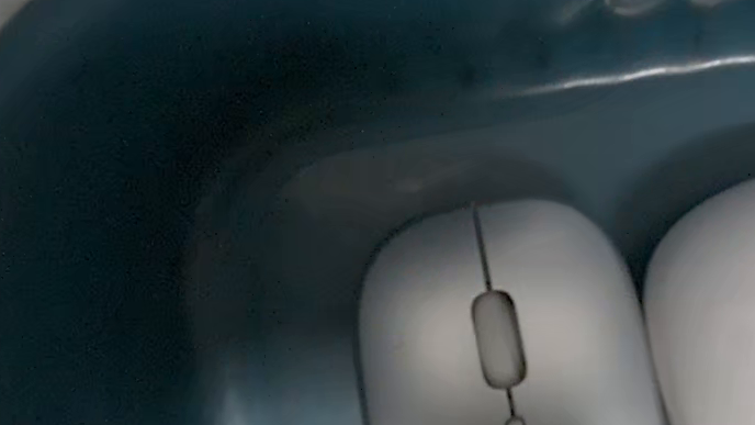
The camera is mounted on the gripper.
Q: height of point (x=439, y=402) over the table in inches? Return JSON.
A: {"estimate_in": 1.0}
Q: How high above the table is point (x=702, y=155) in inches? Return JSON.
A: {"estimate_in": 0.0}
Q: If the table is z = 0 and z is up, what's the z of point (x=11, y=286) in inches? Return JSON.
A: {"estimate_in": 2.3}
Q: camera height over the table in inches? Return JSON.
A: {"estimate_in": 6.2}
